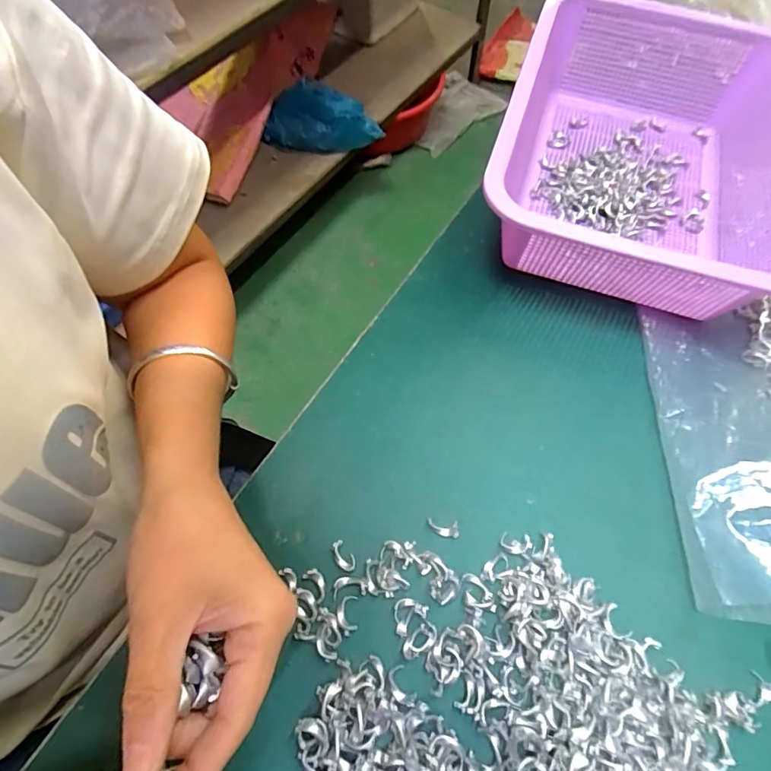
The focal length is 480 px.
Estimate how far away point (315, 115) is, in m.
1.116
